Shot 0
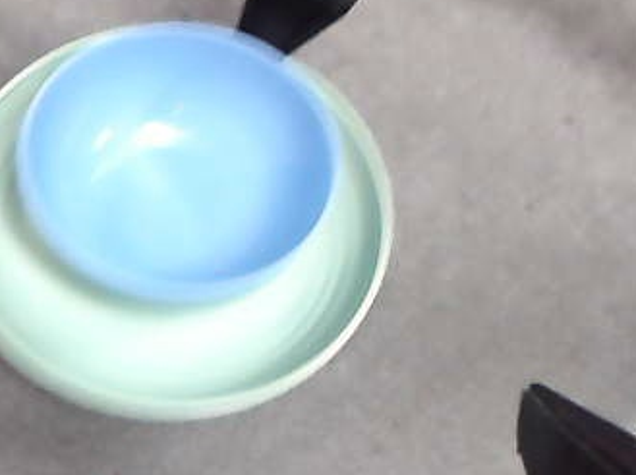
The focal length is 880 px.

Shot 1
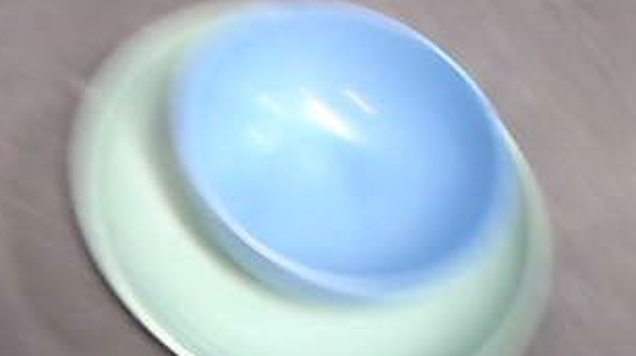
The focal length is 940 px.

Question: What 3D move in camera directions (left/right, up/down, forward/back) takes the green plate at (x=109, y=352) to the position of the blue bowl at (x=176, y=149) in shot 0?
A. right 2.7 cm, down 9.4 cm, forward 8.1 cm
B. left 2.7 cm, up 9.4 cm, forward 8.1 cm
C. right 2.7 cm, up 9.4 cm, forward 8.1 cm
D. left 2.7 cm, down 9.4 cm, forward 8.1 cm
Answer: C.

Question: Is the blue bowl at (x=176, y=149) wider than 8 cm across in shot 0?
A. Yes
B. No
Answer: A.

